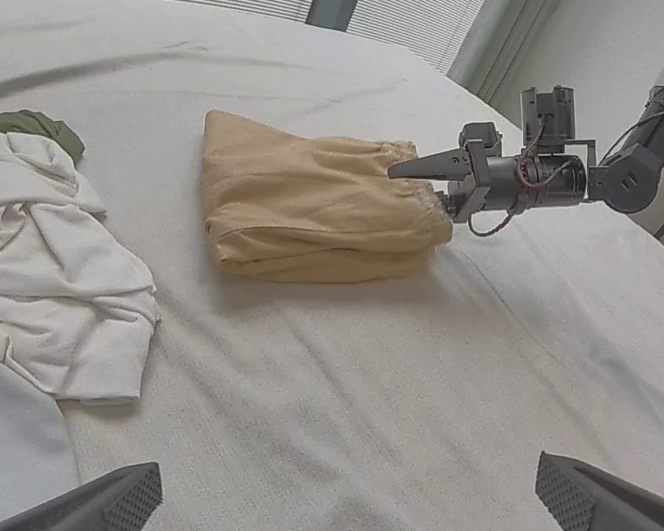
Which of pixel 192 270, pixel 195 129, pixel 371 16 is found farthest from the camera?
pixel 371 16

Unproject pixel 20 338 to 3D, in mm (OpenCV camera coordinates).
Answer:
(-182, 43, 201)

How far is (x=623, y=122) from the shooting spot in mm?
1563

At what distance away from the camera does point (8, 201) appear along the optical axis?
9.09 inches

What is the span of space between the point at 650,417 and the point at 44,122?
2.421 feet

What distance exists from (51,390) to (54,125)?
0.279 meters

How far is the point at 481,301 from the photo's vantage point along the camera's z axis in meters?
0.433

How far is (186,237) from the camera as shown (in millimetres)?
344

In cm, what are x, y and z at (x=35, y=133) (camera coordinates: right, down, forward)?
(-27.7, -12.3, 31.7)

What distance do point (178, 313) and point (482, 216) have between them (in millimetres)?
452

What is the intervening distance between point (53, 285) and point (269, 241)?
0.161 m

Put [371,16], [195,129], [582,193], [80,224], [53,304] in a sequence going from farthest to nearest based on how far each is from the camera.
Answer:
[371,16]
[195,129]
[582,193]
[80,224]
[53,304]

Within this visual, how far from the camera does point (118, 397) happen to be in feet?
0.722

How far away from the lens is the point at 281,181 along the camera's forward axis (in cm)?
36.0

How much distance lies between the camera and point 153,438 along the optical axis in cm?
22.0

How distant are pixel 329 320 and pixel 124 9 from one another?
898 mm

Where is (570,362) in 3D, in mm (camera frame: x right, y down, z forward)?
(268, 110, 410)

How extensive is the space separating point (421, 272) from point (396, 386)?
0.154m

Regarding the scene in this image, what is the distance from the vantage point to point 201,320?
0.293 m

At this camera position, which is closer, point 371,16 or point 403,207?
point 403,207

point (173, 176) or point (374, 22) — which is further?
point (374, 22)

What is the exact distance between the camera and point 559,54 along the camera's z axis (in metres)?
1.686

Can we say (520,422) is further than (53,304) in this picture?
Yes
